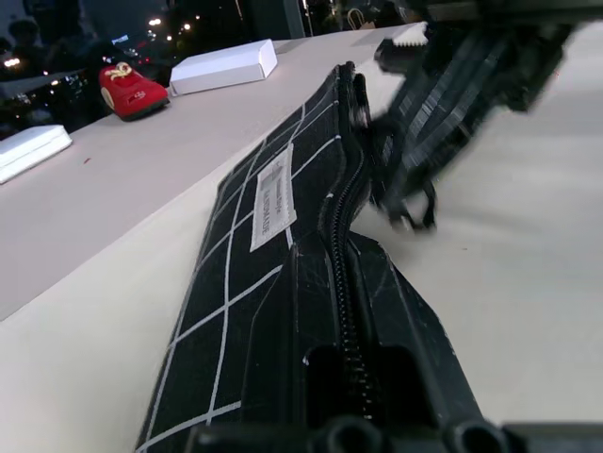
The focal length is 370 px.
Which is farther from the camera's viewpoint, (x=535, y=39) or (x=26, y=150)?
(x=26, y=150)

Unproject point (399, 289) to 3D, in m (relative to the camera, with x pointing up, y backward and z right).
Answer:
(-0.012, -0.070, 0.018)

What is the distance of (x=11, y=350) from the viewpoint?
0.23 meters

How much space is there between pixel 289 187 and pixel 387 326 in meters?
0.10

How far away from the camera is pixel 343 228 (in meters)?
0.10

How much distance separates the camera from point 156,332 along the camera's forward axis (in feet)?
0.69

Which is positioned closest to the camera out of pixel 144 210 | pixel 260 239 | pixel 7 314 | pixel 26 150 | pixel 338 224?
pixel 338 224

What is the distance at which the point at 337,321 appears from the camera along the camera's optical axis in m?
0.07

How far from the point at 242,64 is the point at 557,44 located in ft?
1.87

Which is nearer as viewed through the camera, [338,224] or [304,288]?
[304,288]

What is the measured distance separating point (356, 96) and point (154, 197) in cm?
25.2

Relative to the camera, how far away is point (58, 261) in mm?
306

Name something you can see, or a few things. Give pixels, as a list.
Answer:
- grid pouch [274,284]

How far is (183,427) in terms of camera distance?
124 millimetres

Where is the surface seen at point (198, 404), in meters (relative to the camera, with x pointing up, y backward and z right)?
(-0.060, -0.124, -0.036)

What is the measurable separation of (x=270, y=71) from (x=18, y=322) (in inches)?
21.66

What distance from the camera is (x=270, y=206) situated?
6.47 inches

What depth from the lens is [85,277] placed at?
275mm
